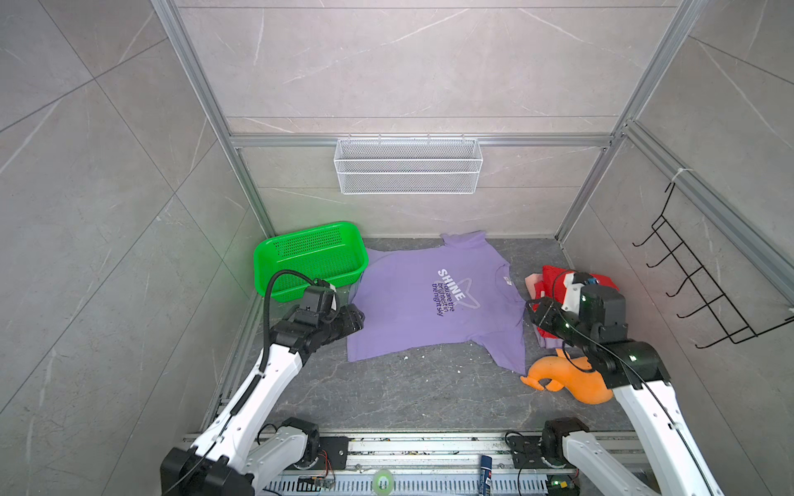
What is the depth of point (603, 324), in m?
0.505
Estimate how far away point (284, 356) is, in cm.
51.0
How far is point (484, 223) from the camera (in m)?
1.205
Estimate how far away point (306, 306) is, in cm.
60.1
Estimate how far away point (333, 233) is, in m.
1.157
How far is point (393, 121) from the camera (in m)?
0.903
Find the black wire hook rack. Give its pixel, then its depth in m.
(717, 308), 0.660 m
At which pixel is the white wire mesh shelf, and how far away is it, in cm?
(357, 169), 89.7 cm
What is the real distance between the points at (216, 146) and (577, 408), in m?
1.280
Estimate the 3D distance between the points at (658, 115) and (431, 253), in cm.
78.4
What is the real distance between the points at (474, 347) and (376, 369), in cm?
30.9
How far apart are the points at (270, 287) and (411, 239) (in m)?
0.713
